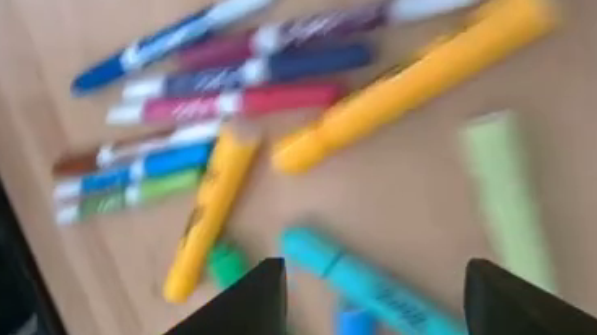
What lateral correction lines the TCP up with the markers at x=340, y=111?
Left: 0.4 centimetres.
up or down in the picture so the gripper points at the markers at x=340, y=111
Options: down | up
up
What is the depth gap between the gripper fingertips and the markers at x=340, y=111, along the approach direction only?
Options: 2.9 centimetres | 6.0 centimetres | 1.4 centimetres | 12.4 centimetres
12.4 centimetres
